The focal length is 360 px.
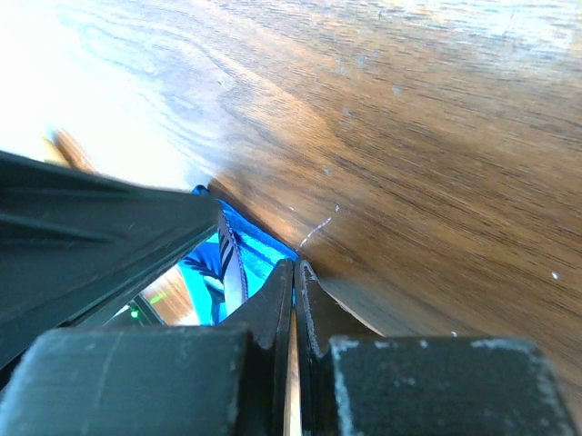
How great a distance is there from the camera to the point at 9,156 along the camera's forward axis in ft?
0.379

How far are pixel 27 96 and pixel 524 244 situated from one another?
610 millimetres

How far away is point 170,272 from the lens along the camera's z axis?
0.344 meters

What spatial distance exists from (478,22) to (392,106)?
0.083 ft

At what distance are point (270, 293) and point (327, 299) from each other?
0.65 inches

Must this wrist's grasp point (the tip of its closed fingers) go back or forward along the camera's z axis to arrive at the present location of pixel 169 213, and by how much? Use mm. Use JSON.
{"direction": "back", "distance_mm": 20}

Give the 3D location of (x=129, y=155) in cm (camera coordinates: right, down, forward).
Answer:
(-12.4, -5.0, 26.2)

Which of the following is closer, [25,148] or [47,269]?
[47,269]

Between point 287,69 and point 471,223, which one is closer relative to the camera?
point 471,223

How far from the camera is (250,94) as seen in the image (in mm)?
126

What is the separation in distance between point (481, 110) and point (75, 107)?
346 mm

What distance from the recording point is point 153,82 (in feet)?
0.583

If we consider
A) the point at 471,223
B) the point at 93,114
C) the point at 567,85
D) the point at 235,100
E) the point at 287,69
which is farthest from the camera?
the point at 93,114

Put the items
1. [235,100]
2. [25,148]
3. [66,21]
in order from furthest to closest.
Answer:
[25,148] > [66,21] > [235,100]

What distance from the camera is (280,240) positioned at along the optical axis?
15.6 cm

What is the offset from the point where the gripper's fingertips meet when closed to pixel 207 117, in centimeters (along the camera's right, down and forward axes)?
(-3.8, -6.4, 0.5)

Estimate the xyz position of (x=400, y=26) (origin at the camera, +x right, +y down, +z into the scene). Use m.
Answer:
(0.022, -0.043, 0.077)

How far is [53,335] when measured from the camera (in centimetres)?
3.4

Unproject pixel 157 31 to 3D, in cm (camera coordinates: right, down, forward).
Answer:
(-6.0, -8.3, 15.2)

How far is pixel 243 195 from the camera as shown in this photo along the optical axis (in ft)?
0.533

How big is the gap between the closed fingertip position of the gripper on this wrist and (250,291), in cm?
3.4

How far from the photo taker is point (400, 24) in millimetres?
77

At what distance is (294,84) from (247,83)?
0.078ft

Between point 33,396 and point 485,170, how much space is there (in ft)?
0.274

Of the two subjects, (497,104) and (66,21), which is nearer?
(497,104)

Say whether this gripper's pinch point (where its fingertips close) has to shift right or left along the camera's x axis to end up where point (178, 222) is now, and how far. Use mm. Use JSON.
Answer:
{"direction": "left", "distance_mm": 42}

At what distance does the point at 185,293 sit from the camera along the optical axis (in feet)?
1.098
